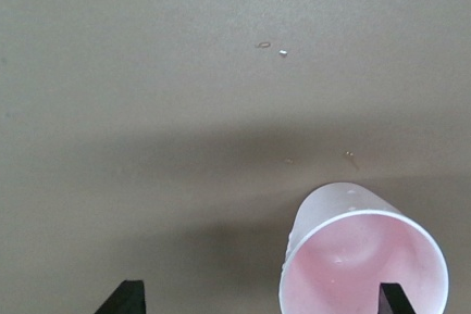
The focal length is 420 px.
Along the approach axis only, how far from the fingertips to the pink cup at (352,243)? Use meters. About 0.100 meters along the axis.
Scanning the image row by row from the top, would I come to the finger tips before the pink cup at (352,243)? No.
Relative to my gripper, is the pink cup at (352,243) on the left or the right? From what I can see, right.
